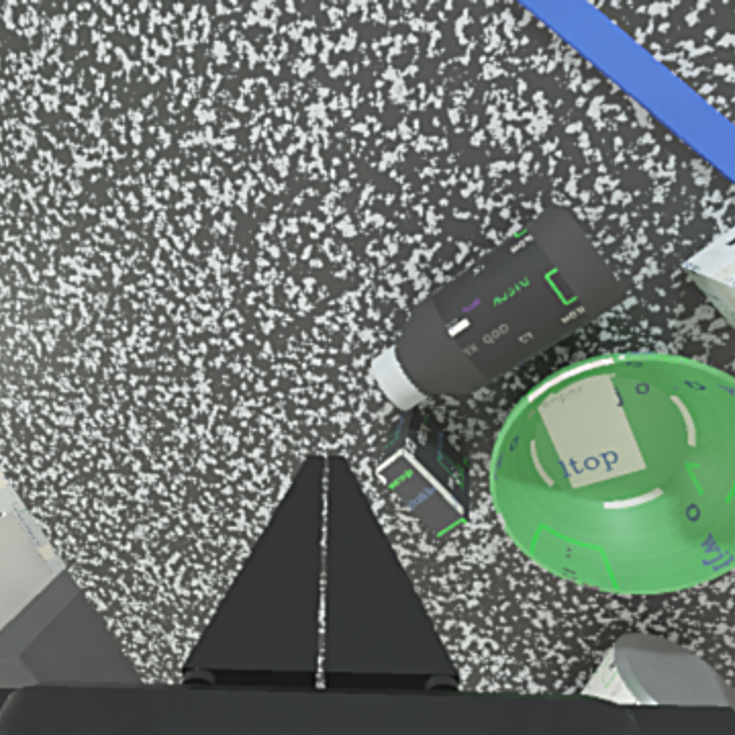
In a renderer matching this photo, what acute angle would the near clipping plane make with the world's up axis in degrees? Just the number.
68
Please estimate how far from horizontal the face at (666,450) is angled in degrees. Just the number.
0
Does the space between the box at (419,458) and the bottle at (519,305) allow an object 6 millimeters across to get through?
yes
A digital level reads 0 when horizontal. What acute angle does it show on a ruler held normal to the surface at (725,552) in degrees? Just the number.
13
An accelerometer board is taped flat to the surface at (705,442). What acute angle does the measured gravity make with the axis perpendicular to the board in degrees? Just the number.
50
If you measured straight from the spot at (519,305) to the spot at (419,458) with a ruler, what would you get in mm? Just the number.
83
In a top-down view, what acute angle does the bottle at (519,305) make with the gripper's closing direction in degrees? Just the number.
41
